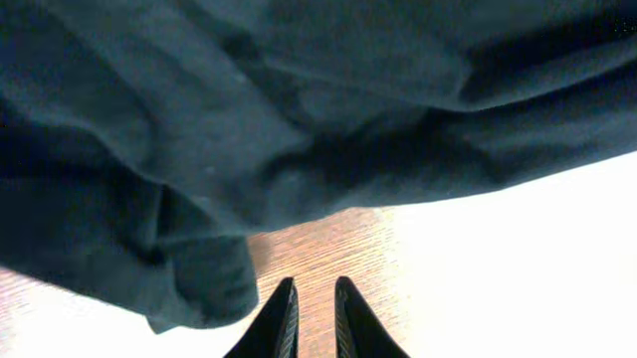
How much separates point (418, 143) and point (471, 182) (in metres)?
0.03

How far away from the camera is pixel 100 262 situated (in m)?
0.11

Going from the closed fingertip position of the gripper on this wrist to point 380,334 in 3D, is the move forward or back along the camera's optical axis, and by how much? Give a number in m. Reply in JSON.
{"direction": "back", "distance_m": 0.033}

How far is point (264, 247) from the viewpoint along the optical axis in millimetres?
157

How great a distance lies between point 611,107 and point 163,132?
6.96 inches

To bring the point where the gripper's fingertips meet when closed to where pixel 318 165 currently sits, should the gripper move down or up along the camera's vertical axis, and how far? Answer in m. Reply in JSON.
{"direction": "up", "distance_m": 0.039}

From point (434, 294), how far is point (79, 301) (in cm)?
18.6

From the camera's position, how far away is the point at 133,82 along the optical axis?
10.6 cm

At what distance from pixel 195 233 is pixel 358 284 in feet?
0.30

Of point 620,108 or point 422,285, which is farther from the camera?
point 422,285

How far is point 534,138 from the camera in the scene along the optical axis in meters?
0.14

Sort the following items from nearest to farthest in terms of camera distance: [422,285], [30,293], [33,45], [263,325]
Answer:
[263,325], [33,45], [30,293], [422,285]

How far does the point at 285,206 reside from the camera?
0.435 ft

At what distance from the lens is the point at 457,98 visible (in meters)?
0.12

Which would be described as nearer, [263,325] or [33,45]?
[263,325]

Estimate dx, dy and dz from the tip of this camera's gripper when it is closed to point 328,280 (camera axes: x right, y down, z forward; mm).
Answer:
(6, 20, 77)

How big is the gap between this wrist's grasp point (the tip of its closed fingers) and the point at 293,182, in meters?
0.05

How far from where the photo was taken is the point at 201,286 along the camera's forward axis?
142 mm

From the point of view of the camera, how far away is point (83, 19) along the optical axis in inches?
3.68

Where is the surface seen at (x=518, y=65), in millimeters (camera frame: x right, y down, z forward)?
(76, -44, 123)

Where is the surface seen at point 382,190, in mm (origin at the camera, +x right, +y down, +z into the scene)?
(26, 4, 133)

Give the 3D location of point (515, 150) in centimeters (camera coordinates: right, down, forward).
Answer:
(8.3, -1.2, 13.5)

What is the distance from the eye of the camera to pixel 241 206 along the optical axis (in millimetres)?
130

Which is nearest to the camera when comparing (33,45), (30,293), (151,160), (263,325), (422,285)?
(263,325)

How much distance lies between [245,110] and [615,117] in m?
0.15

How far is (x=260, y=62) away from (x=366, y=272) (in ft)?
0.40
